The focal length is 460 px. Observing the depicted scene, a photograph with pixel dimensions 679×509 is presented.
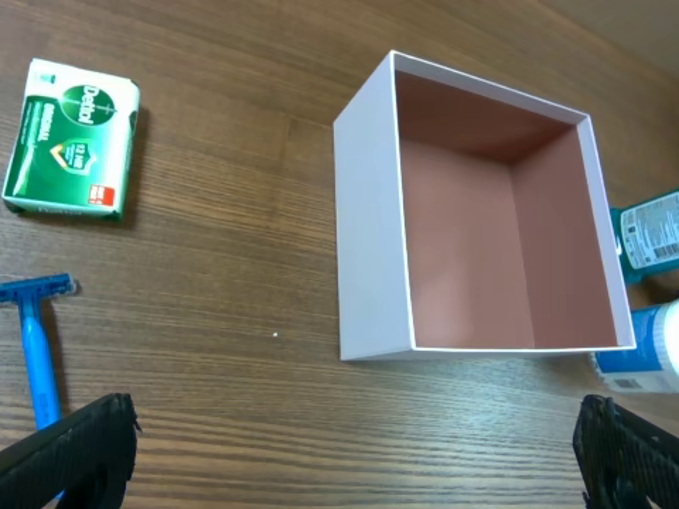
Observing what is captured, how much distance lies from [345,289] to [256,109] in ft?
0.494

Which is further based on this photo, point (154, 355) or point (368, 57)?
point (368, 57)

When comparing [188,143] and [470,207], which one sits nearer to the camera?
[188,143]

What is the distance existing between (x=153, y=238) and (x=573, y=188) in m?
0.322

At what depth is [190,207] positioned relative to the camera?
12.03 inches

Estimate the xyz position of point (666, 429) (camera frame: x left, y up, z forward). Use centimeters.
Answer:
(-32.5, -17.4, 43.9)

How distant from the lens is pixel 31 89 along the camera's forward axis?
0.260m

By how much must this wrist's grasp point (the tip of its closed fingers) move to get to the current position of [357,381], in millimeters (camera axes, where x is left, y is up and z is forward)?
(-10, -54, 225)

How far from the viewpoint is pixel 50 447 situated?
72 mm

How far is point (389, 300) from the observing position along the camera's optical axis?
0.261 meters

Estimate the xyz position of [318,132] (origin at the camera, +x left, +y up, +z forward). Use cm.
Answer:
(1.6, 9.7, 36.4)

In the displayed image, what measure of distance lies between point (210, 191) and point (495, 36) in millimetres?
373

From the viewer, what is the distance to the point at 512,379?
376mm

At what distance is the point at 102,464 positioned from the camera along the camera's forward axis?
0.278ft

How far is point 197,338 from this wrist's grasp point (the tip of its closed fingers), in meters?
0.211

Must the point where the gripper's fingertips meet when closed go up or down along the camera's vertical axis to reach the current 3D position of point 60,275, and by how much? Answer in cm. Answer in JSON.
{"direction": "up", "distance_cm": 2.3}

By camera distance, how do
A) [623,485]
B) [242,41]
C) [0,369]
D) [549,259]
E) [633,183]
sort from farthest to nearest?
1. [633,183]
2. [549,259]
3. [242,41]
4. [0,369]
5. [623,485]

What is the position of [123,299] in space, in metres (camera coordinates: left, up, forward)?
(0.127, -0.026, 0.275)

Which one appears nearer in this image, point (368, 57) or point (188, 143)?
point (188, 143)

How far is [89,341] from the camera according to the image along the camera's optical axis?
0.262 metres

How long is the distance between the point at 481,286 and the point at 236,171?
0.221 metres

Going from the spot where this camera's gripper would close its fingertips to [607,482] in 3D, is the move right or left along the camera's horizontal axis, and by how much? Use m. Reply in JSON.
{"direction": "right", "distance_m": 0.046}

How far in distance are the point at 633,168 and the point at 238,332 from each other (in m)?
0.509

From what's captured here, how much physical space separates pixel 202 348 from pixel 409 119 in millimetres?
231

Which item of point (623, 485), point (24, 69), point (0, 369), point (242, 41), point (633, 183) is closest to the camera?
point (623, 485)

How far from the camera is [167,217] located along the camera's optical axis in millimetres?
298

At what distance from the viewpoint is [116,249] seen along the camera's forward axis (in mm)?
280
